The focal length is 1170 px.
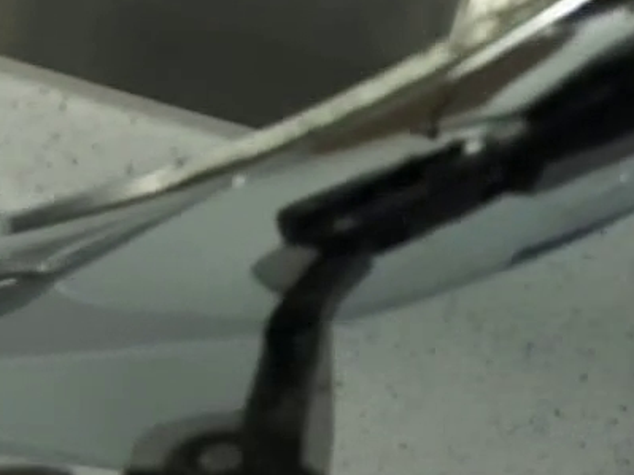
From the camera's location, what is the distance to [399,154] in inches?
5.71

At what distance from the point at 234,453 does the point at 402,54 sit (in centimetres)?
30.3

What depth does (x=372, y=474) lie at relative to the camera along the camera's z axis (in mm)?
324

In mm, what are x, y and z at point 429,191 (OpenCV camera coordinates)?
(14, -6, 146)

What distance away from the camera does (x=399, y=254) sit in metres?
0.153

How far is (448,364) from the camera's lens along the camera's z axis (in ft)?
1.005

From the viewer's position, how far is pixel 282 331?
145 mm

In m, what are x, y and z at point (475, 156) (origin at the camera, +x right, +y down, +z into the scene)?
(0.020, -0.010, 0.143)

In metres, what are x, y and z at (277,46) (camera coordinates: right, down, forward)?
(-0.013, -0.066, 0.403)

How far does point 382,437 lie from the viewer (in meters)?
0.318

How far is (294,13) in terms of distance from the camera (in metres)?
0.400

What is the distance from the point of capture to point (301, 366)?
0.447 feet

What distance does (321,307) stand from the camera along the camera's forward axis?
0.152 m
